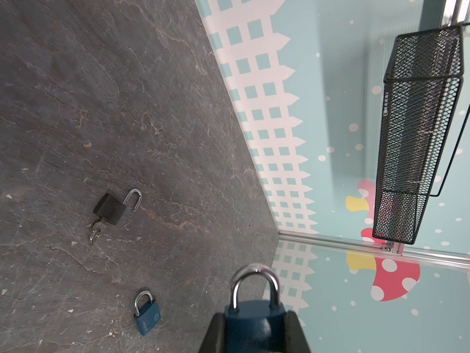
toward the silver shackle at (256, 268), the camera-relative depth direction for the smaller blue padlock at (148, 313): closer
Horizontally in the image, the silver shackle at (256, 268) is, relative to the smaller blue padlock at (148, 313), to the right.
